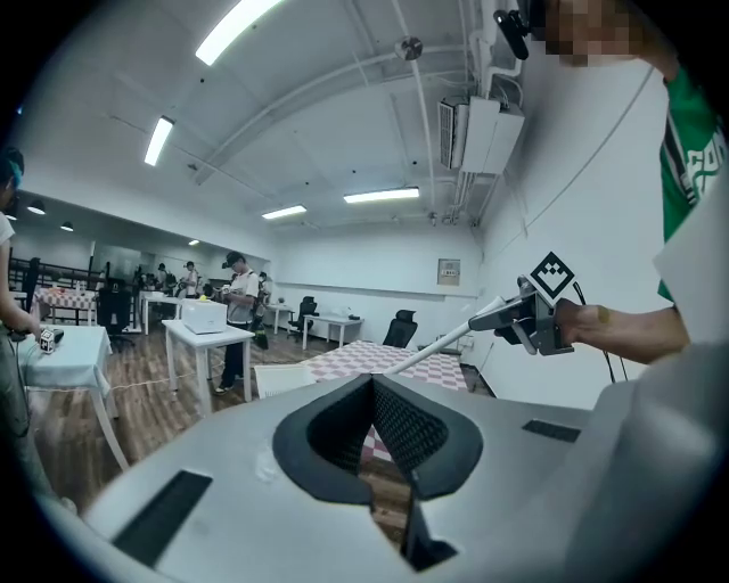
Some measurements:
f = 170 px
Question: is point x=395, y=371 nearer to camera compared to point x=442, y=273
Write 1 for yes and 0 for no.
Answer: 1

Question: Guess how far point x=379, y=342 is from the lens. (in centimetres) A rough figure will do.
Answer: Roughly 374 cm from the viewpoint.

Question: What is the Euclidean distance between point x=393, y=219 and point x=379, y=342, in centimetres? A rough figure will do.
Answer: 265 cm

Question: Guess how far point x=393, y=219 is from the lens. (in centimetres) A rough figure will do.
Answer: 334 cm from the camera.

